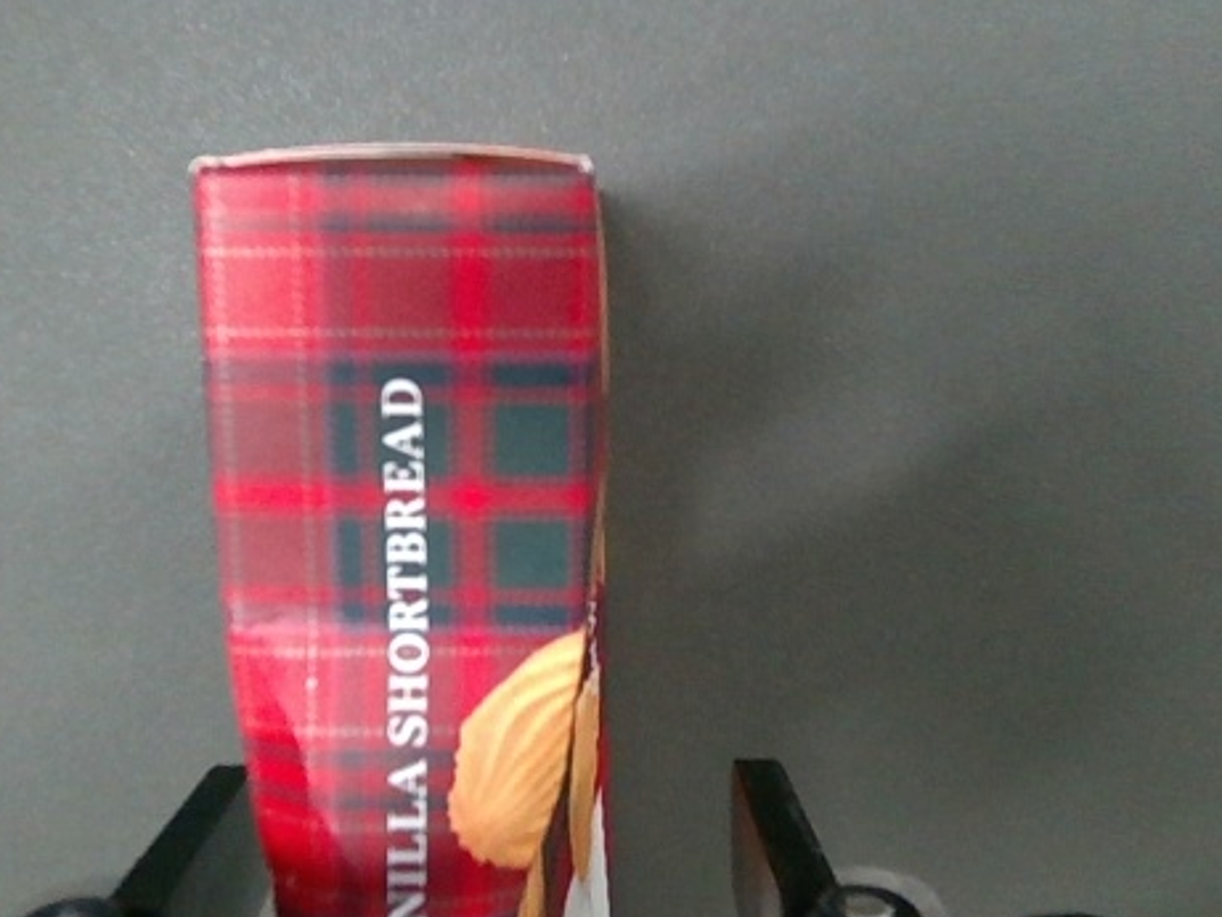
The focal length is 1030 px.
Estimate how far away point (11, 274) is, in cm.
20.3
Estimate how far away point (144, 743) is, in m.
0.223
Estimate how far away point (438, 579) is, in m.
0.109
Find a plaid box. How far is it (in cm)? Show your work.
Pixel: (364, 269)
Opposite edges: (227, 618), (588, 606)
Size in the image = √((588 − 227)² + (618 − 606)²) = 361 px
Real size ≈ 3.9 cm
Distance = focal length × real size / size in the image = 1030 × 3.9 / 361 = 11.1 cm
